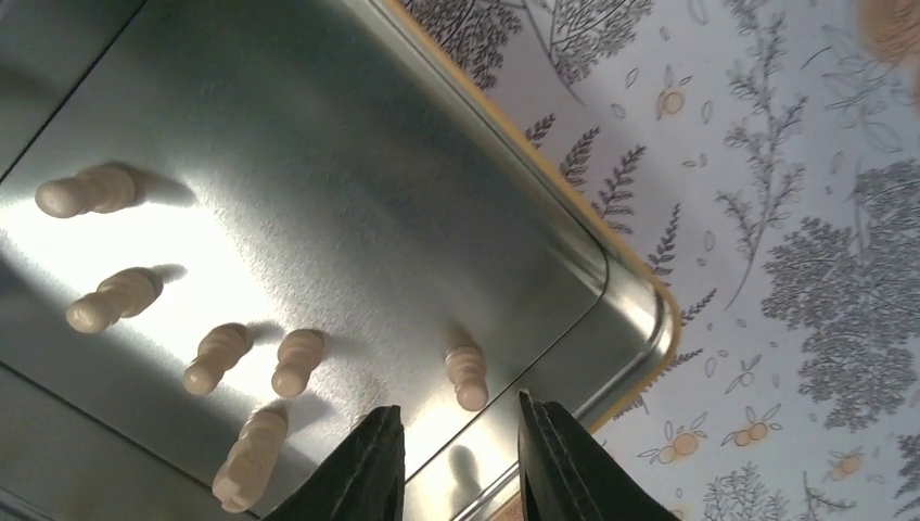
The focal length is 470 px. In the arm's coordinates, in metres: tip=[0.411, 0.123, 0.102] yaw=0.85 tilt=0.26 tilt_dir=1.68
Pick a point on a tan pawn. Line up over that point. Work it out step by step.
Tan pawn: at (225, 344)
Going straight down, the gripper lands at: (434, 298)
Offset right in the image ≈ -0.075 m
Offset up in the image ≈ -0.010 m
Image right, in the arm's axes = (cos(yaw), sin(yaw)) = (cos(0.85), sin(0.85)) = (0.660, 0.751)
Image up, in the arm's axes = (-sin(yaw), cos(yaw)) = (-0.751, 0.660)
Move = offset right · image right + offset up · image up = -0.075 · (0.660, 0.751) + (-0.010) · (-0.751, 0.660) = (-0.042, -0.063) m
Target = tip + move = (0.411, 0.123) + (-0.042, -0.063) = (0.369, 0.060) m
Distance to move = √((-0.042)² + (-0.063)²) = 0.076 m
Lined up to begin with (within 0.02 m)? 0.076 ≥ 0.02, so no
